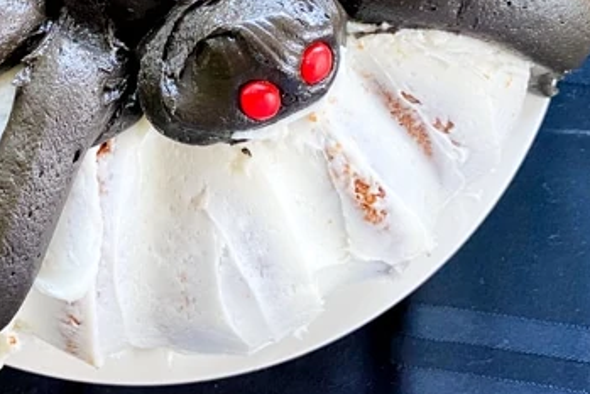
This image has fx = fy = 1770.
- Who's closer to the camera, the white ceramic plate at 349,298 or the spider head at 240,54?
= spider head
